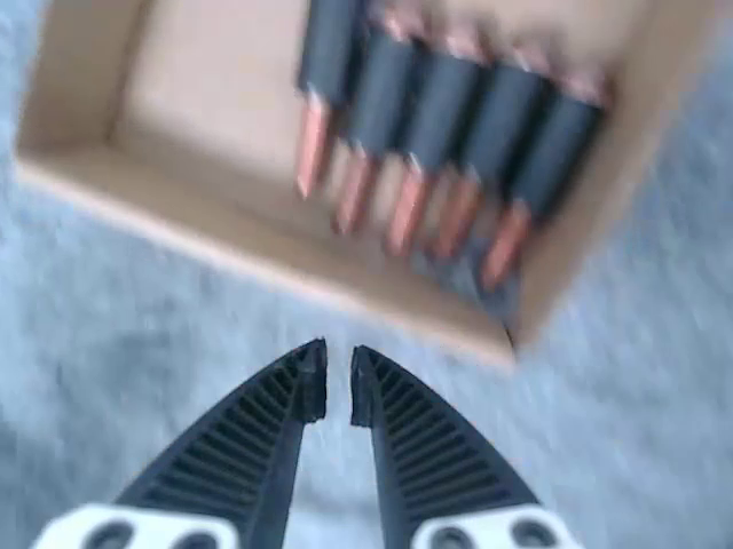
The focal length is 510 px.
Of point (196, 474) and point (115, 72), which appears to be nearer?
point (196, 474)

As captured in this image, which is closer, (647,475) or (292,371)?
(292,371)

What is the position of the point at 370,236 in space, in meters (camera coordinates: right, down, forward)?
(-0.003, -0.015, 0.198)

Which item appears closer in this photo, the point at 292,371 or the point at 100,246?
the point at 292,371

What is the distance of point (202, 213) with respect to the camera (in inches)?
7.13

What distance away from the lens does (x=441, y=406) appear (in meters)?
0.107

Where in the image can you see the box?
(229, 262)

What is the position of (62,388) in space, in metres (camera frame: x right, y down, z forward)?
(-0.130, 0.047, 0.214)

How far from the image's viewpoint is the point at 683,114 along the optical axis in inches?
6.92

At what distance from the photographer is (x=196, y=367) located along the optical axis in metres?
0.213

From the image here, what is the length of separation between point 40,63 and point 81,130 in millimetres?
32

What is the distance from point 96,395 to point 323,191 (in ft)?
0.418

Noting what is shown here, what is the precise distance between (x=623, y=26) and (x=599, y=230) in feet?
0.225

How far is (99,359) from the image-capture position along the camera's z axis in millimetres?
212

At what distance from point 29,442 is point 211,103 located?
0.161 metres

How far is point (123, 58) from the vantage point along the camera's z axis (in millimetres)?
182

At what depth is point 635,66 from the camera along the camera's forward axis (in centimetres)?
16.5

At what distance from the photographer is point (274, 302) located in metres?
0.209
